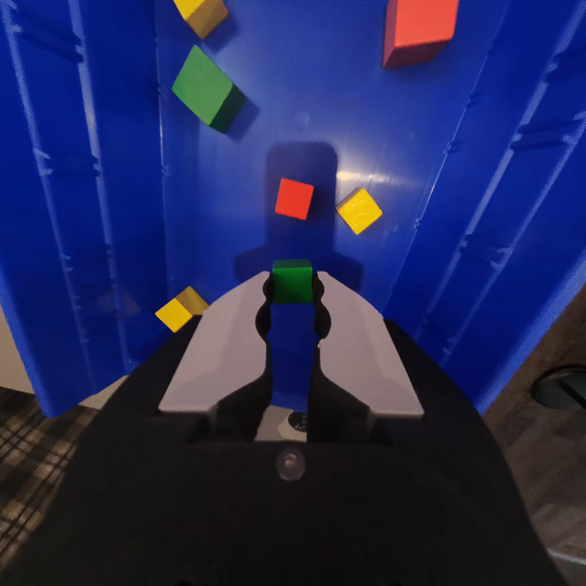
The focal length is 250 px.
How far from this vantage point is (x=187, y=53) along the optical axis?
14.4 cm

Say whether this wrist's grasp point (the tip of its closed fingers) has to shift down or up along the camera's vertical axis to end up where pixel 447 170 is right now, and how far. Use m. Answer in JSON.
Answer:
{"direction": "up", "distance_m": 0.064}

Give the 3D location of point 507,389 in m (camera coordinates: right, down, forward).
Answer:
(0.969, 0.435, 1.110)

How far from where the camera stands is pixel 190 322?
90 millimetres

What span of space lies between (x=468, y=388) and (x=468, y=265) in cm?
5.7

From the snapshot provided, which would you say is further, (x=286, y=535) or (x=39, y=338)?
(x=39, y=338)

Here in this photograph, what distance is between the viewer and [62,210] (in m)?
0.12

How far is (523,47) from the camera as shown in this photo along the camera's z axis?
0.357 feet

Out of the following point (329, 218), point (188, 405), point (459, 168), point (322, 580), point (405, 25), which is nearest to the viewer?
point (322, 580)

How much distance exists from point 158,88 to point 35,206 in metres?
0.10

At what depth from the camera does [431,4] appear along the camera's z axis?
107 mm

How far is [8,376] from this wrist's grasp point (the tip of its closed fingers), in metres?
0.38

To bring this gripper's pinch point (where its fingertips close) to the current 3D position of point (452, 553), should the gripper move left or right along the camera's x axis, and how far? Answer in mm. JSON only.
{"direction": "right", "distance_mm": 25}

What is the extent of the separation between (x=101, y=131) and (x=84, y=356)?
0.416 ft

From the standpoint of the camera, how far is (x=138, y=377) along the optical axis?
0.07 metres

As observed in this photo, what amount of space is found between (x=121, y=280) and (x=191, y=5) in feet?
0.50

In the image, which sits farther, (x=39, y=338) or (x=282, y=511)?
(x=39, y=338)

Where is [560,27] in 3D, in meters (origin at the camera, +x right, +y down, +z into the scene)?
(0.103, -0.102, 0.094)

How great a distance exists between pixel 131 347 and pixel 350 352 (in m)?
0.18

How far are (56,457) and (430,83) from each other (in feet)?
1.85

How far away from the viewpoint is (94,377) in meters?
0.16

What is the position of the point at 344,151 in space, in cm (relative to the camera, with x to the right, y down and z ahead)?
(3.3, -9.0, 15.6)

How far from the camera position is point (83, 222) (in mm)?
129

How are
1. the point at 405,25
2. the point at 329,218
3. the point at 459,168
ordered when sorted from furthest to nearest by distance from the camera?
the point at 329,218 → the point at 459,168 → the point at 405,25

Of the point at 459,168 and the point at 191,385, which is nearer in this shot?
the point at 191,385

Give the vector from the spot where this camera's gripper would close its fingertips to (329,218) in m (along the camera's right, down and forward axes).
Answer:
(0.026, -0.044, 0.030)

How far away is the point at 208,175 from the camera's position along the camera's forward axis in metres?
0.17
